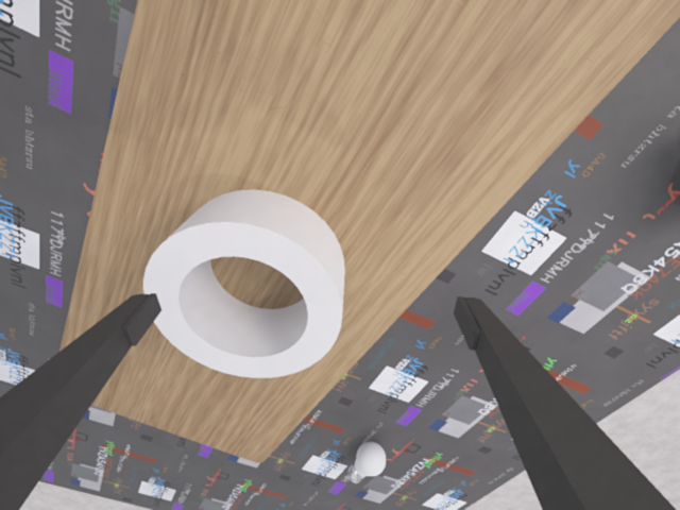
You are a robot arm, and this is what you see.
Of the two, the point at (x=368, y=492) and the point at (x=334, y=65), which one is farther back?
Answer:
point at (x=368, y=492)
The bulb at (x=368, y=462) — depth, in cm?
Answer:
31.6
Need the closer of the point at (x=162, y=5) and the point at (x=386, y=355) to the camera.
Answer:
point at (x=162, y=5)
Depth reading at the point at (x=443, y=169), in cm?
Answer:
19.4
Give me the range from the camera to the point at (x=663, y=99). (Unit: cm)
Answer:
17.2
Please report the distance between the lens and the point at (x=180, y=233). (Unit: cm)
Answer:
16.8
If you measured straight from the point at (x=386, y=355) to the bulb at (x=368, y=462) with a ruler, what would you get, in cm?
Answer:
12.3
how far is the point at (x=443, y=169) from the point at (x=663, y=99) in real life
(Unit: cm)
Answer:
11.5
